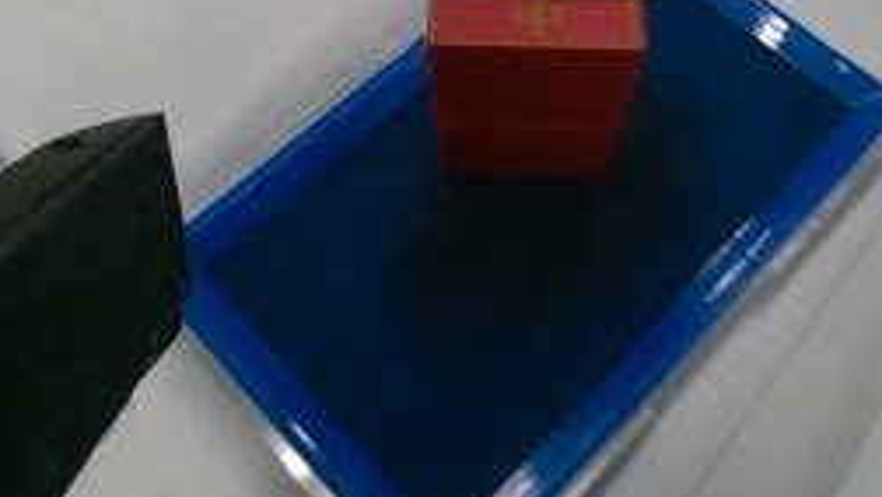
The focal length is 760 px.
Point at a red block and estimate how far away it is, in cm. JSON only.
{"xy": [537, 78], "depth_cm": 12.0}
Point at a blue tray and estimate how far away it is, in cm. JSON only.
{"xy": [292, 320], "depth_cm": 13.7}
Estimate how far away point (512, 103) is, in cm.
12.6
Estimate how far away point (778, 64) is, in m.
0.161
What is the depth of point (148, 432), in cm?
14.3
